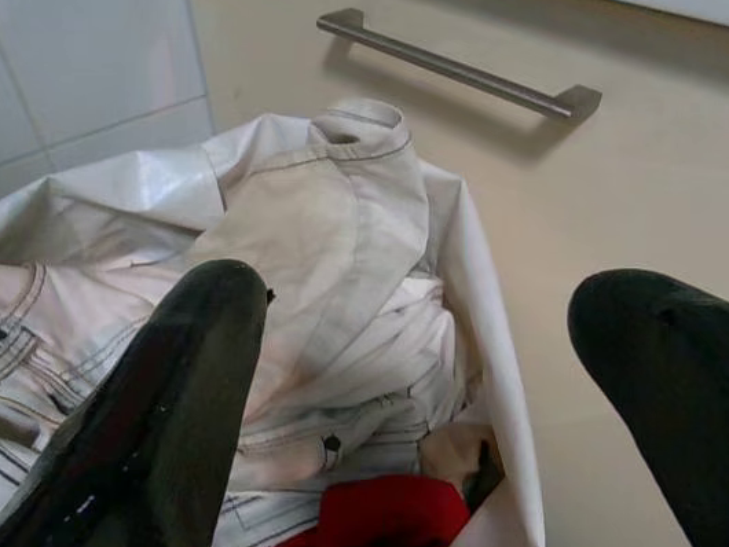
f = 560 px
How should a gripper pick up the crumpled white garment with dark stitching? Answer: Pinch a raised fold of the fabric firmly and lift it slowly so it doesn't snag.
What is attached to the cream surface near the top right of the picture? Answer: A metal bar handle
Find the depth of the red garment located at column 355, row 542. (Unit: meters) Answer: 0.260 m
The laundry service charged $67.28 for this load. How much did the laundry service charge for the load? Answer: The laundry service charged $67.28.
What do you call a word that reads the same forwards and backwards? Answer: A palindrome
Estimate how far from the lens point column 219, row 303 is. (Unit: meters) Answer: 0.085 m
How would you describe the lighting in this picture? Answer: The lighting is soft and fairly dim, with gentle shadows on the cream surface.
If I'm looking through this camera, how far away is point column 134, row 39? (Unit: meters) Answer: 0.503 m
